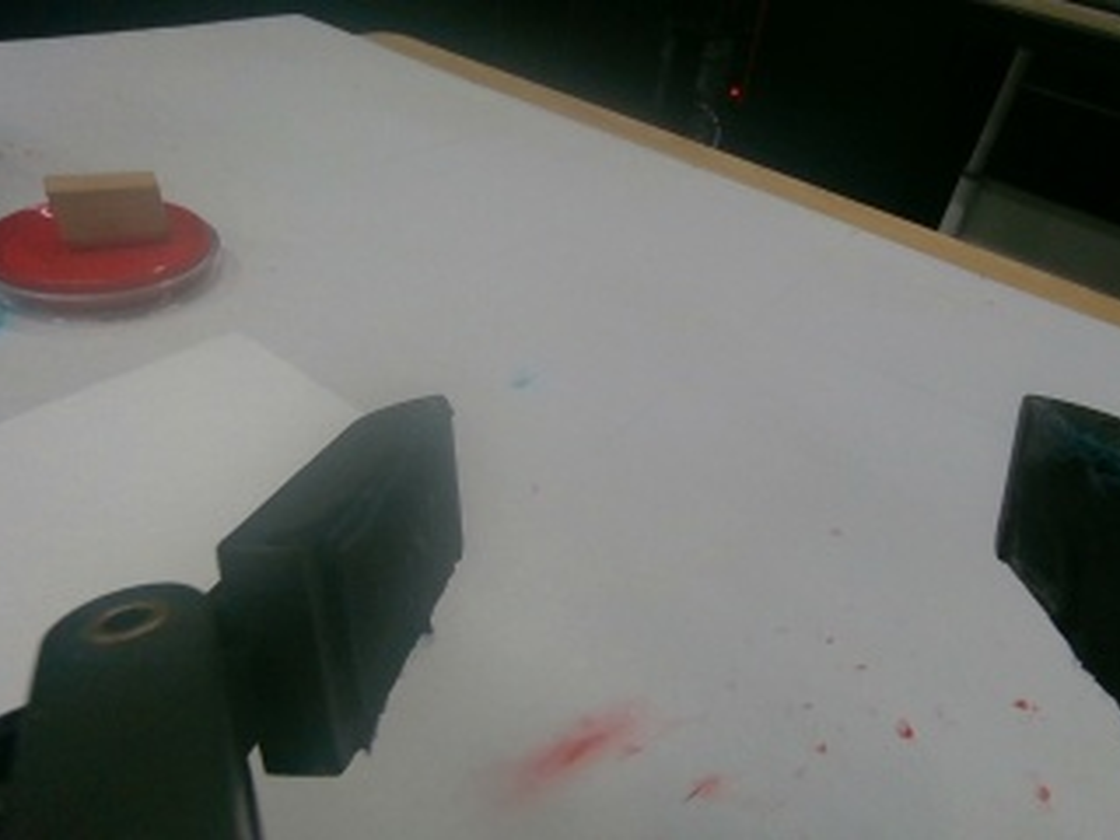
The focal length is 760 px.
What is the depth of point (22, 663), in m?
0.17
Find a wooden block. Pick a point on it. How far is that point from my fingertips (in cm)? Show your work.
Where the fingertips would meet: at (731, 463), depth ≈ 11.2 cm
Wooden block: at (106, 204), depth ≈ 28.3 cm
Ahead = object depth - fingertip depth = 28.3 - 11.2 = 17.1 cm
Right of the fingertips ≈ -22.1 cm
Down from the fingertips ≈ -8.7 cm
Straight-line distance = sqrt(ahead^2 + right^2 + down^2) = sqrt(17.1^2 + (-22.1)^2 + (-8.7)^2) = 29.3 cm
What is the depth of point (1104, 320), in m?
0.47
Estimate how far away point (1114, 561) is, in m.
0.08
